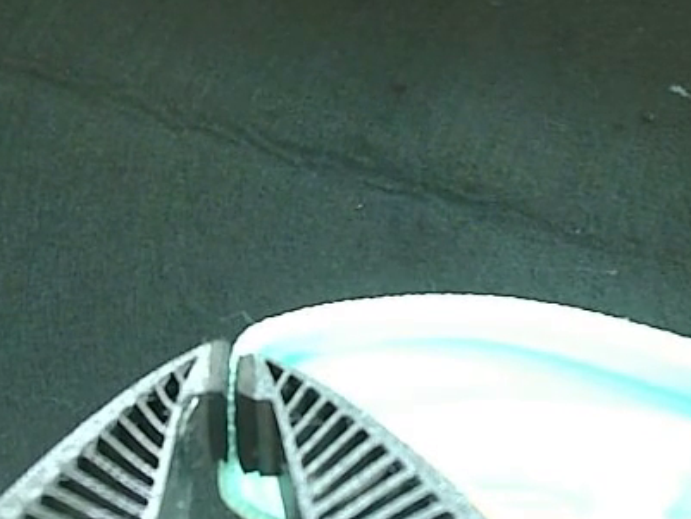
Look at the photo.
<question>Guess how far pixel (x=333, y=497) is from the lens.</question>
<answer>around 10.1 centimetres</answer>
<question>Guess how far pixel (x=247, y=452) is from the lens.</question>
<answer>around 12.9 centimetres</answer>
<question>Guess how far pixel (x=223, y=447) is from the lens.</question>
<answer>around 13.3 centimetres</answer>
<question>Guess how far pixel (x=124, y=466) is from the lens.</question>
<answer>around 10.9 centimetres</answer>
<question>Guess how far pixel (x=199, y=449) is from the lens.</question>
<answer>around 12.5 centimetres</answer>
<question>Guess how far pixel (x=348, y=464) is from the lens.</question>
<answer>around 10.8 centimetres</answer>
